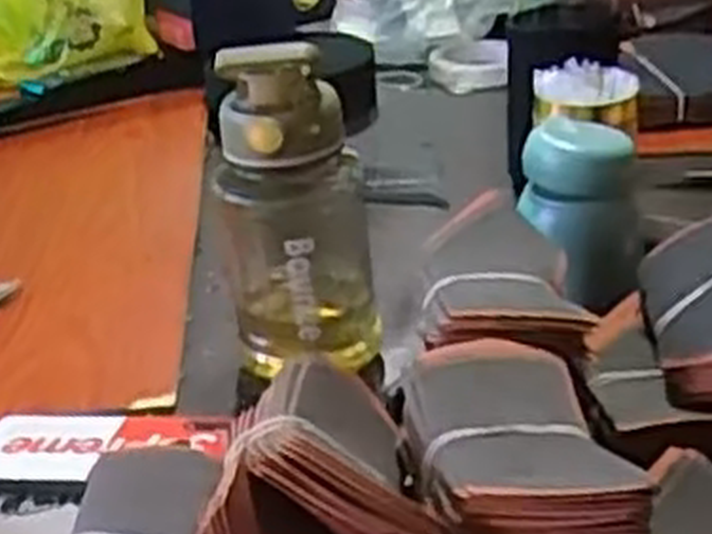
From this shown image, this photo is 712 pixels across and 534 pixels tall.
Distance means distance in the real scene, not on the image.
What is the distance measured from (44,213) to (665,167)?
1.766ft

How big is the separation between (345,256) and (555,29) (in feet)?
1.079

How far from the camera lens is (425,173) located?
3.682 feet

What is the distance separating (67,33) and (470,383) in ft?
3.476

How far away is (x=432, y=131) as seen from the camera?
1262mm

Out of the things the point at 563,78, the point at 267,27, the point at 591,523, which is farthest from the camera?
the point at 267,27

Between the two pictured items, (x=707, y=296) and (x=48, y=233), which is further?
(x=48, y=233)

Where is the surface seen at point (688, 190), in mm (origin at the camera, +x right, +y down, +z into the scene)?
(272, -62, 1030)

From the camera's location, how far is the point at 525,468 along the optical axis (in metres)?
0.491

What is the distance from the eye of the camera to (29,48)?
4.827ft

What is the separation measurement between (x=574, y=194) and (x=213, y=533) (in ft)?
1.190

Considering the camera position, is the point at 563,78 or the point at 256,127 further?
the point at 563,78

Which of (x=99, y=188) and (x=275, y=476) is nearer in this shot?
(x=275, y=476)

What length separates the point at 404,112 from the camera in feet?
4.282

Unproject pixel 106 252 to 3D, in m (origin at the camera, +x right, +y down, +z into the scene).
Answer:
(-0.204, -0.012, 1.004)

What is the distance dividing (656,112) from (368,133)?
0.275m

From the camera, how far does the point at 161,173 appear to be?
114.6 centimetres

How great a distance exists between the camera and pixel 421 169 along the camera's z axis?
1130 millimetres

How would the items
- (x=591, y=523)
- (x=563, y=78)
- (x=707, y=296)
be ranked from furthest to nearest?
(x=563, y=78) → (x=707, y=296) → (x=591, y=523)

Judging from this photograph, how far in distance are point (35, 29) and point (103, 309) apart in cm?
69.8

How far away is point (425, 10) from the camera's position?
142.2cm

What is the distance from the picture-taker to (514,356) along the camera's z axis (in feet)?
1.831

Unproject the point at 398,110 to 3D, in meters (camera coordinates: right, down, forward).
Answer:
(0.044, -0.165, 1.318)
